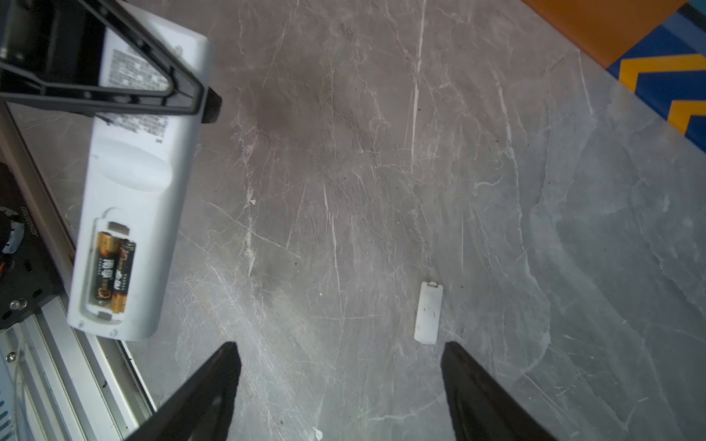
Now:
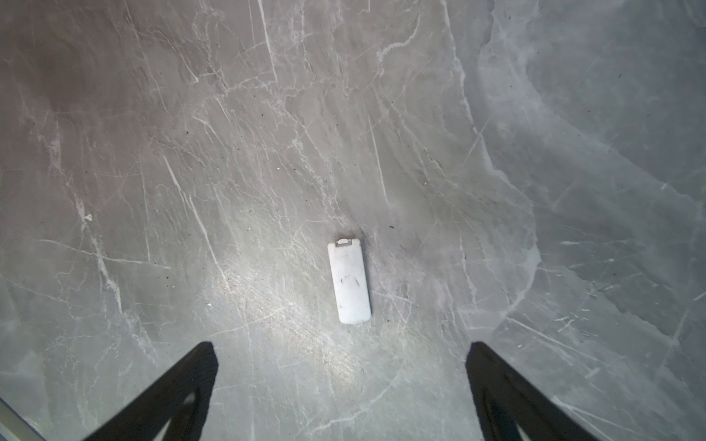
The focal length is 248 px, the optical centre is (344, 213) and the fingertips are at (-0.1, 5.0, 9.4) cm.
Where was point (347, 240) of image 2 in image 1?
[435, 283]
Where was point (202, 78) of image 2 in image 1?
[365, 152]
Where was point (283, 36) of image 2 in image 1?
[422, 151]
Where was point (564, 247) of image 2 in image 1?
[566, 339]
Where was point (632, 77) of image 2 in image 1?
[610, 253]
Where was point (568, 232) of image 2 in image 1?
[569, 330]
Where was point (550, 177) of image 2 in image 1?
[561, 292]
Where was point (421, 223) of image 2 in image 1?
[481, 291]
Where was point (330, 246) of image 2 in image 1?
[423, 283]
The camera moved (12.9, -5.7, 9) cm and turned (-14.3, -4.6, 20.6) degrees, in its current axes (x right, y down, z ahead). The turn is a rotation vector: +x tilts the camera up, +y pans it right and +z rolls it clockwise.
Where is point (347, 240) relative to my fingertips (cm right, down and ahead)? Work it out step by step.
In image 1: (435, 283)
Lens distortion: small
With the camera's turn undone = (435, 283) rotated by (14.3, 4.6, -20.6) degrees = (464, 182)
Shift in x = 464 − 347 = 117 px
Pixels from centre = 464 − 344 = 120 px
Depth = (focal length × move right − pixels from centre × move ahead) ÷ shift = (248 × 12.9 − 120 × 9) ÷ 117 = (3199.2 − 1080) ÷ 117 = 2119.2 ÷ 117 = 18.1 cm
Right of the camera = (x − centre x) × depth ÷ focal length = (347 − 344) × 18.1 ÷ 248 = 0.2 cm
Down from the camera = (y − centre y) × depth ÷ focal length = (240 − 213) × 18.1 ÷ 248 = 2.0 cm
Offset = (right, down, depth) − fingertips = (0.2, 2.0, 18.1) − (-0.1, 5.0, 9.4) = (0.3, -3.0, 8.7) cm
Between the fingers? no
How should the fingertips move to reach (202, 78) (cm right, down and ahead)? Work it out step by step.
In image 1: (365, 152)
Lens distortion: small
With the camera's turn undone = (365, 152) rotated by (14.3, 4.6, -20.6) degrees = (351, 73)
Shift in x = 351 − 202 = 149 px
Pixels from centre = 351 − 344 = 7 px
Depth = (focal length × move right − pixels from centre × move ahead) ÷ shift = (248 × 12.9 − 7 × 9) ÷ 149 = (3199.2 − 63) ÷ 149 = 3136.2 ÷ 149 = 21.0 cm
Right of the camera ≈ -12.0 cm
Down from the camera ≈ -10.6 cm
Offset = (right, down, depth) − fingertips = (-12.0, -10.6, 21.0) − (-0.1, 5.0, 9.4) = (-11.9, -15.6, 11.6) cm
Between the fingers? no
